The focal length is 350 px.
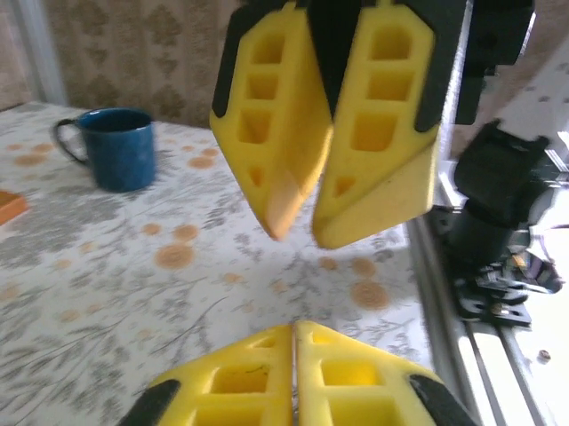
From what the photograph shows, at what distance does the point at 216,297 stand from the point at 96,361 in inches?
4.16

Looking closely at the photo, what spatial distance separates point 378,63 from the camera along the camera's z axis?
87 mm

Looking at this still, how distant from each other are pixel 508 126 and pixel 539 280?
7.47 inches

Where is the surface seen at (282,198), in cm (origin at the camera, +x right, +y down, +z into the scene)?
(-0.2, -0.4, 10.0)

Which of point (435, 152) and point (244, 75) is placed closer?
point (435, 152)

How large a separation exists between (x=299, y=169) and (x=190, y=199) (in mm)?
366

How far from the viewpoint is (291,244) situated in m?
0.398

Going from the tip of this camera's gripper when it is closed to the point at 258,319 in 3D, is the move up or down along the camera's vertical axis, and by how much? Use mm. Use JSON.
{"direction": "down", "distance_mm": 60}

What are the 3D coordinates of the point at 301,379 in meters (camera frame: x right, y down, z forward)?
(0.003, 0.031, 0.064)

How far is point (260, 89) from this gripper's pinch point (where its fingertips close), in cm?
7.3

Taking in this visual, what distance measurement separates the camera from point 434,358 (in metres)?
0.292

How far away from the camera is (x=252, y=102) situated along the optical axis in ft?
0.328

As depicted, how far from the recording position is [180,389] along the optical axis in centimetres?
6.2

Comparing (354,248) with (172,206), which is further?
(172,206)

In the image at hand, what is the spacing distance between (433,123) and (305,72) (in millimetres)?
43

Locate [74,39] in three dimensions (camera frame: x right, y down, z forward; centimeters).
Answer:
(-40.9, -33.4, 65.7)

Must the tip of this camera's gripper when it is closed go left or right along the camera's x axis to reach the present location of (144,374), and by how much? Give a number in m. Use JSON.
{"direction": "left", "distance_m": 0.107}

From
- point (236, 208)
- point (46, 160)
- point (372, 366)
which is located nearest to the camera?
point (372, 366)

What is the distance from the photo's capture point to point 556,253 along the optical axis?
44.0 centimetres

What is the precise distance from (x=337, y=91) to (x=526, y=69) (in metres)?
0.576

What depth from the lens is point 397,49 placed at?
0.091 m

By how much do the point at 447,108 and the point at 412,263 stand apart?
340mm

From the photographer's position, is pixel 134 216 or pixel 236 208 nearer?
pixel 134 216

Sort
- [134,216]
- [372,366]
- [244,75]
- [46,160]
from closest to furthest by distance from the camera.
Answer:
[372,366], [244,75], [134,216], [46,160]

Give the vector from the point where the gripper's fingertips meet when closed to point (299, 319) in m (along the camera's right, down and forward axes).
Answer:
(0.009, 0.061, 0.218)

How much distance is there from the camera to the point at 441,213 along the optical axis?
475mm

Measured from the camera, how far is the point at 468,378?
0.917 feet
